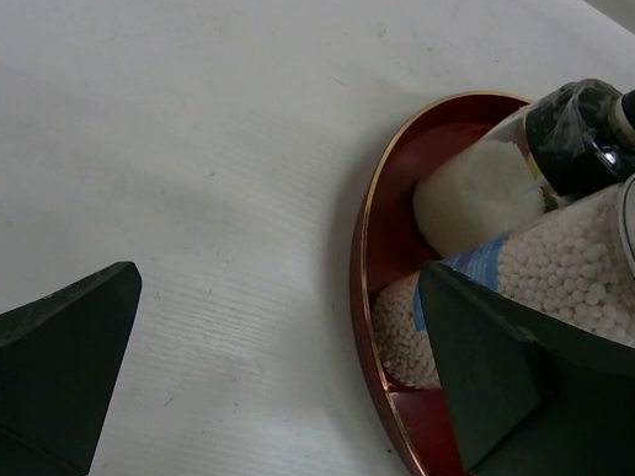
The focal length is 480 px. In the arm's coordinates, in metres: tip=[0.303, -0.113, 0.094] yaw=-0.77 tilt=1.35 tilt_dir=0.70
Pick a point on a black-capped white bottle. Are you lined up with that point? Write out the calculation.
Black-capped white bottle: pixel (486, 182)
Going straight down, the gripper lands at: (202, 327)
Gap right in the image ≈ 0.122 m
Gap up in the image ≈ 0.072 m
Image right, in the arm's axes = (cos(yaw), sin(yaw)) = (cos(-0.77), sin(-0.77)) = (0.718, -0.696)
Image up, in the arm's axes = (-sin(yaw), cos(yaw)) = (0.696, 0.718)
Move = gap right * image right + gap up * image up = 0.122 * (0.718, -0.696) + 0.072 * (0.696, 0.718) = (0.138, -0.033) m
Target = tip + move = (0.303, -0.113) + (0.138, -0.033) = (0.441, -0.146) m
Distance to move = sqrt(0.138^2 + (-0.033)^2) = 0.142 m
Lined up (within 0.02 m)? 0.142 >= 0.02, so no
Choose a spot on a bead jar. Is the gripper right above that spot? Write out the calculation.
Bead jar: pixel (572, 274)
Going straight down, the gripper lands at: (202, 327)
Gap right in the image ≈ 0.082 m
Gap up in the image ≈ -0.001 m
Image right, in the arm's axes = (cos(yaw), sin(yaw)) = (cos(-0.77), sin(-0.77)) = (0.718, -0.696)
Image up, in the arm's axes = (-sin(yaw), cos(yaw)) = (0.696, 0.718)
Move = gap right * image right + gap up * image up = 0.082 * (0.718, -0.696) + (-0.001) * (0.696, 0.718) = (0.058, -0.058) m
Target = tip + move = (0.303, -0.113) + (0.058, -0.058) = (0.361, -0.171) m
Distance to move = sqrt(0.058^2 + (-0.058)^2) = 0.082 m
Lined up (within 0.02 m)? 0.082 >= 0.02, so no
